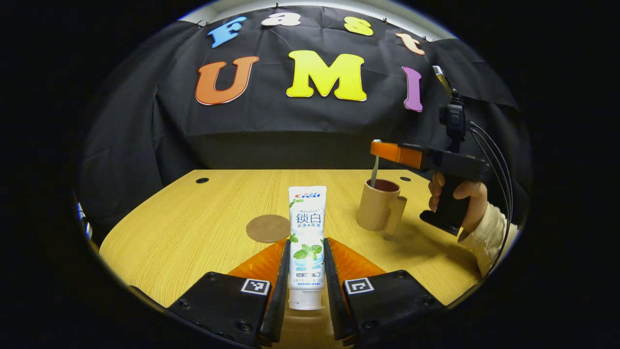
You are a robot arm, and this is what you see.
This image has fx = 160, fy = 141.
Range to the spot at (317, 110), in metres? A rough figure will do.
Roughly 0.56 metres

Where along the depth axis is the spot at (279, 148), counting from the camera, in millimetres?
Roughly 597 millimetres

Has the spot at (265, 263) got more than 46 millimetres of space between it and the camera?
Yes

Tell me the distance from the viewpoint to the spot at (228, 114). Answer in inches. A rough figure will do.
Roughly 20 inches

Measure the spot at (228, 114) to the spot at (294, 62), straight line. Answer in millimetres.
Roughly 367 millimetres

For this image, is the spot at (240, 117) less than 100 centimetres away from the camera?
Yes

